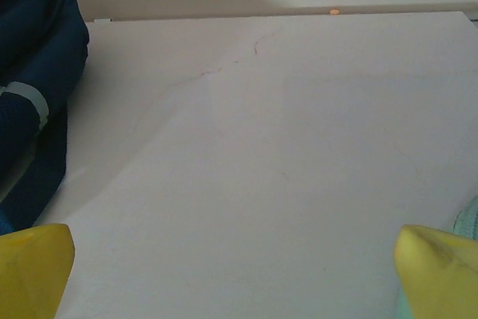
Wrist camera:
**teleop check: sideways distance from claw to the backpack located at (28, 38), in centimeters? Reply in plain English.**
That's 16.1 cm to the left.

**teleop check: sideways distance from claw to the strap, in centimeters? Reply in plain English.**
That's 13.6 cm to the left.

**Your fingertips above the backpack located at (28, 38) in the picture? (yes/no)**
No.

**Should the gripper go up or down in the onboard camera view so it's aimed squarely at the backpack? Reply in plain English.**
That's a move up.

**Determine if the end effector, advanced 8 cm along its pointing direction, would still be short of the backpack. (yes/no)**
Yes

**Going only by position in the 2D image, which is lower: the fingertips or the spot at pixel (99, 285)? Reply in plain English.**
In the 2D image, the spot at pixel (99, 285) appears lower than the fingertips.

